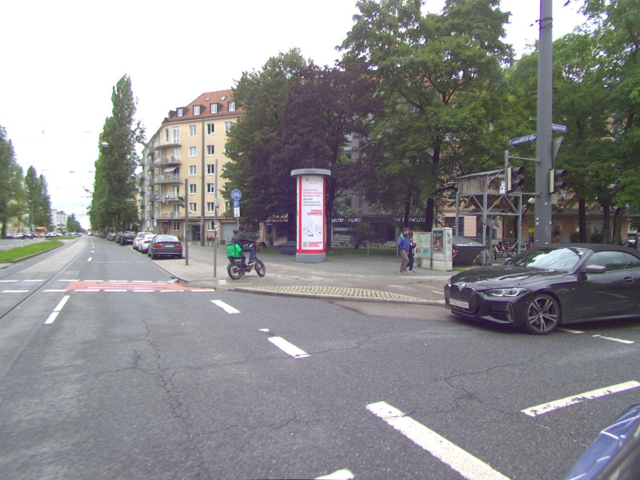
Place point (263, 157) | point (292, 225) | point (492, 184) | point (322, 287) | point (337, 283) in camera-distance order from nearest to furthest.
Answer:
point (322, 287) < point (337, 283) < point (492, 184) < point (263, 157) < point (292, 225)

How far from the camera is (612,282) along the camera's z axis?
22.5 ft

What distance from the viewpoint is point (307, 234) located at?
1875 centimetres

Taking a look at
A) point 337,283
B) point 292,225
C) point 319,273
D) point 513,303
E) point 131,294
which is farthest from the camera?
point 292,225

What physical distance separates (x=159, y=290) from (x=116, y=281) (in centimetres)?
266

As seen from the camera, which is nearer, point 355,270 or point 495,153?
point 355,270

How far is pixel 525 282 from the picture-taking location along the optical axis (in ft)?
21.6

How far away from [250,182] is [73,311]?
60.2 feet

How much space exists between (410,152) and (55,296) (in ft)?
56.9

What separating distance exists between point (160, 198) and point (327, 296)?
55779 millimetres

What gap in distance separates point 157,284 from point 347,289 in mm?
5626

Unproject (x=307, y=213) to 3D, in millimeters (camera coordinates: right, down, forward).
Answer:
(-616, -1208, 18708)

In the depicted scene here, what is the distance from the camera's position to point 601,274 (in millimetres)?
6865

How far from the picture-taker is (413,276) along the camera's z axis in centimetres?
1389

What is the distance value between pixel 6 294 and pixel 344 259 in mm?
13953

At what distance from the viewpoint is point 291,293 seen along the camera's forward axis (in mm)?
9913

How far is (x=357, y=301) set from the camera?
9120 millimetres

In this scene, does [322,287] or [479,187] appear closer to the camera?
[322,287]

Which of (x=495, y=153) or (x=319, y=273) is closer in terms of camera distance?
(x=319, y=273)

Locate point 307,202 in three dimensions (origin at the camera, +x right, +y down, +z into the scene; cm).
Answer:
(-61, -170, 1868)

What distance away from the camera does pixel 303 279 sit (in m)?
12.9

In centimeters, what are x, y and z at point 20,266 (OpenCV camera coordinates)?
(-1238, 104, 1564)

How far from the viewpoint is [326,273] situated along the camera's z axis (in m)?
14.2
